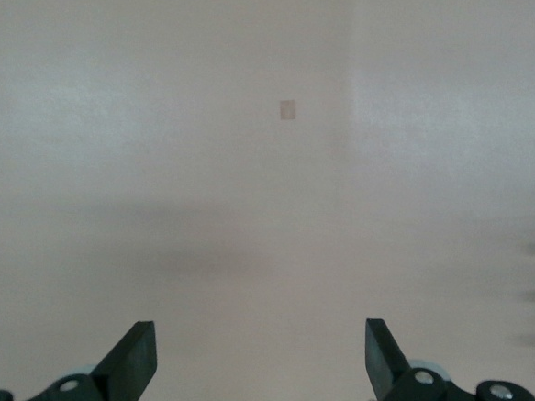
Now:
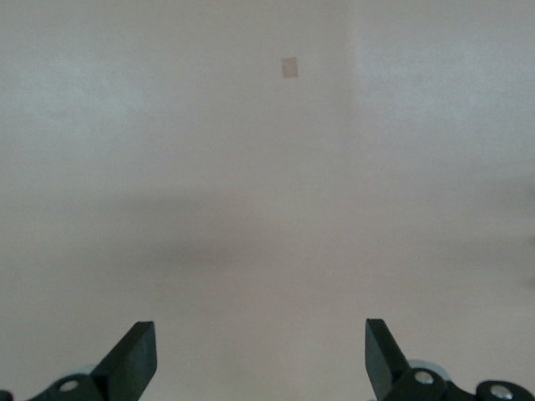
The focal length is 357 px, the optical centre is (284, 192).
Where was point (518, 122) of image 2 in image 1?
[509, 178]
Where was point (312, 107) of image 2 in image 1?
[308, 150]
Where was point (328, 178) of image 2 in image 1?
[319, 221]
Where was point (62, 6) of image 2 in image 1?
[69, 36]
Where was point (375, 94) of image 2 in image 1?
[371, 142]
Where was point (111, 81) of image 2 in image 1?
[110, 111]
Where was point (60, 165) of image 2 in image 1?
[51, 190]
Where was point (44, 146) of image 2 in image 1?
[37, 170]
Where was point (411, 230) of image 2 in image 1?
[400, 278]
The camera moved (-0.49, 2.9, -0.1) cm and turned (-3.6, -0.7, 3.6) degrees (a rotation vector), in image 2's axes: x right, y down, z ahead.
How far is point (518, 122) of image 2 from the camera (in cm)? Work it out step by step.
Same point in image 1: (509, 178)
Lens distortion: small
Corrected for the turn = (509, 178) rotated by (3.6, 0.7, -3.6) degrees = (514, 141)
Shift in y = 141 − 122 = 19 px
Pixels from centre = 141 − 192 = -51 px
Depth = (focal length × move down − pixels from centre × move ahead) ÷ shift = (357 × 2.9 − (-51) × (-0.1)) ÷ 19 = (1035.3 − 5.1) ÷ 19 = 1030.2 ÷ 19 = 54.2 cm
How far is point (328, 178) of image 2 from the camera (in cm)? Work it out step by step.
Same point in image 1: (319, 221)
Lens distortion: small
Corrected for the turn = (319, 221) rotated by (3.6, 0.7, -3.6) degrees = (324, 196)
Shift in y = 196 − 178 = 18 px
Pixels from centre = 196 − 192 = 4 px
Depth = (focal length × move down − pixels from centre × move ahead) ÷ shift = (357 × 2.9 − 4 × (-0.1)) ÷ 18 = (1035.3 − (-0.4)) ÷ 18 = 1035.7 ÷ 18 = 57.5 cm
